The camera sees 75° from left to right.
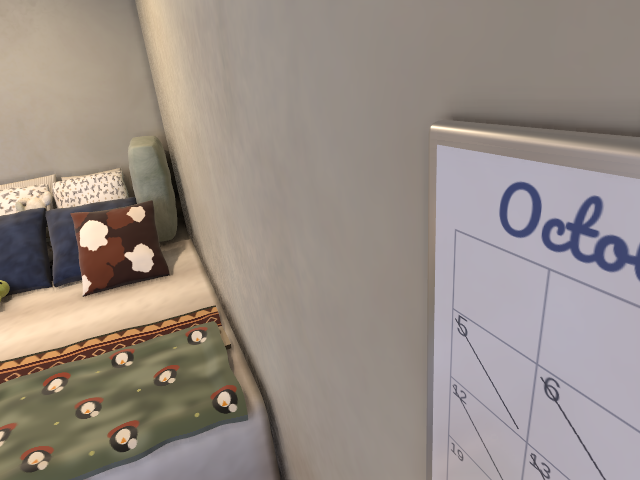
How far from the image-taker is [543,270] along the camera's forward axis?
7.70 inches

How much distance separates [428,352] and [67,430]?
46.05 inches

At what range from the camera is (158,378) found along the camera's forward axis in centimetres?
126.2

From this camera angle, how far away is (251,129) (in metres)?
0.685

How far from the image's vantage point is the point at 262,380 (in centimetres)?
123.8

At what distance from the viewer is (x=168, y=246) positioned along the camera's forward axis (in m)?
2.347

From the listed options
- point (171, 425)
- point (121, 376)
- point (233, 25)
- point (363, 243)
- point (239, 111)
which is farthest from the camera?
point (121, 376)

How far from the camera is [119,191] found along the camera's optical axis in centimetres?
237.2

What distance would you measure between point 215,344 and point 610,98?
1.349 metres

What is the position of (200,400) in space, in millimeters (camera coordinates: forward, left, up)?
(1158, 334, -448)

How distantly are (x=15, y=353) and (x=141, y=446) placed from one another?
2.627 ft

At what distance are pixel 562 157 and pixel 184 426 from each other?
1138 millimetres

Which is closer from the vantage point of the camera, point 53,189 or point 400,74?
point 400,74

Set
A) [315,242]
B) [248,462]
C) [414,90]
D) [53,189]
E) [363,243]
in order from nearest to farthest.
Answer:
[414,90] → [363,243] → [315,242] → [248,462] → [53,189]

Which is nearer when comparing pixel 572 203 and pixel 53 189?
pixel 572 203

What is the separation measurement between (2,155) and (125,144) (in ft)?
2.110

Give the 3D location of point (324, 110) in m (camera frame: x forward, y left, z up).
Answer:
(0.413, -0.004, 0.129)

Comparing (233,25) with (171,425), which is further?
(171,425)

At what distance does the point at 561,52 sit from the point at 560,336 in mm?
128

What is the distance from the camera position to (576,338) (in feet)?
0.616

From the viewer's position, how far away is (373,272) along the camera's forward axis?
0.396 metres

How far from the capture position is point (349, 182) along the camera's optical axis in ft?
1.308

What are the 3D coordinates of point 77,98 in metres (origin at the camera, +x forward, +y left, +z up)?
(2.412, 1.411, 0.823)
